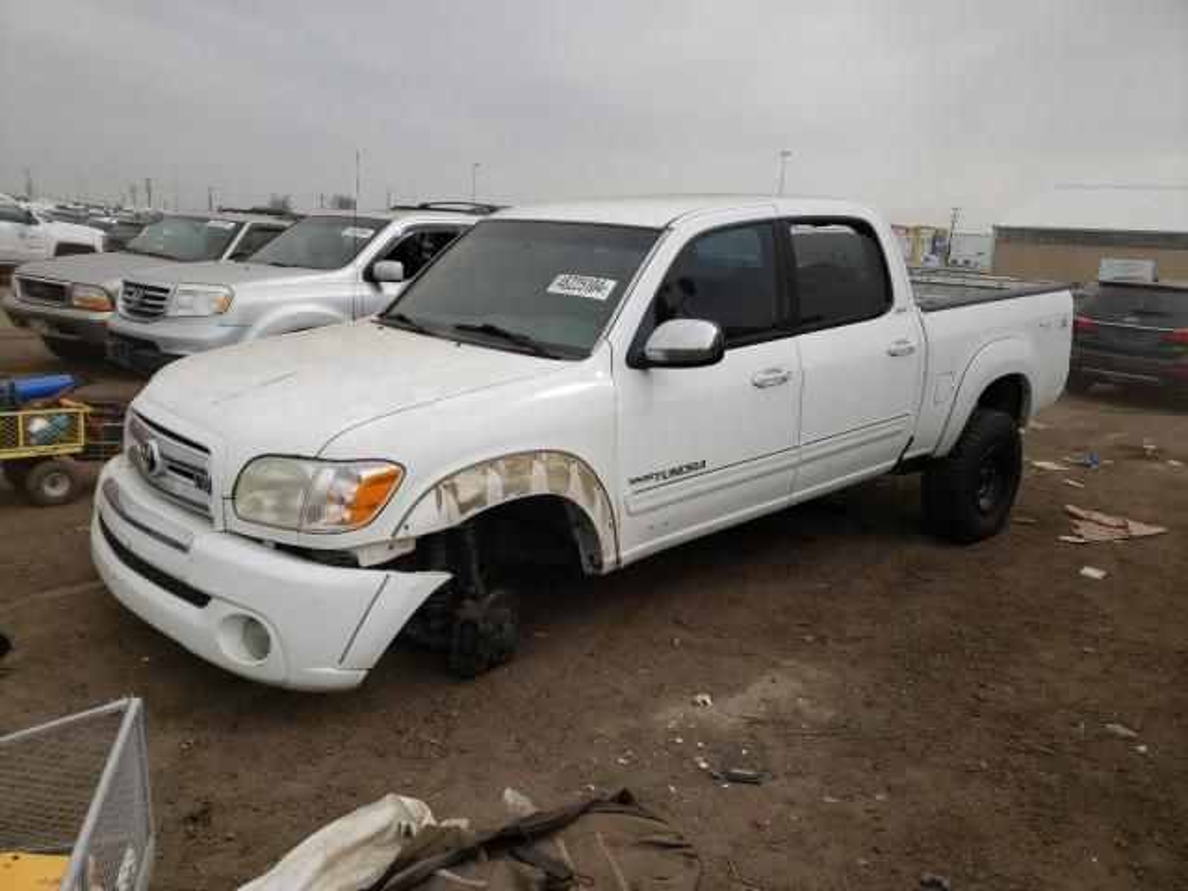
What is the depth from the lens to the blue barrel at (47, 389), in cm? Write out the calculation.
Edge pixels: (13, 392), (75, 381)
Physical size across the view ~ 35.7 cm
Size in pixels = sqrt((75 - 13)**2 + (392 - 381)**2) = 63 px
Focal length ~ 950 px
Distance = focal length * physical size / size in pixels = 950 * 35.7 / 63 = 538.3 cm
